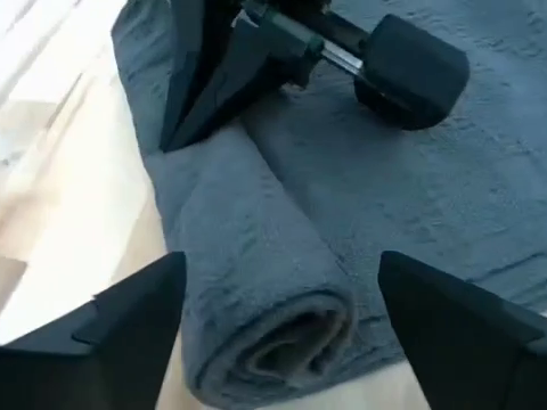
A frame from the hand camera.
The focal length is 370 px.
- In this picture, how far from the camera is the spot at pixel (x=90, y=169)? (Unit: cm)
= 20.0
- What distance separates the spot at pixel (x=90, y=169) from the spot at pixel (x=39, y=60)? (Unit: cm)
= 12.2
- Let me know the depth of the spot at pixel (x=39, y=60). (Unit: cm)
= 25.7
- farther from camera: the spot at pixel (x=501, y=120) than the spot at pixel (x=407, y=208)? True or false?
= True
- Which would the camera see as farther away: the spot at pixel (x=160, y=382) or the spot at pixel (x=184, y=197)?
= spot at pixel (x=184, y=197)
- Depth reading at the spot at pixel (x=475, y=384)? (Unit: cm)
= 6.9
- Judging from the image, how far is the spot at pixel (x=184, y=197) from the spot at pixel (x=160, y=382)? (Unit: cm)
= 7.8
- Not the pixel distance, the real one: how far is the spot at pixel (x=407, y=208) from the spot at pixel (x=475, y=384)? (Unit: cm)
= 9.5
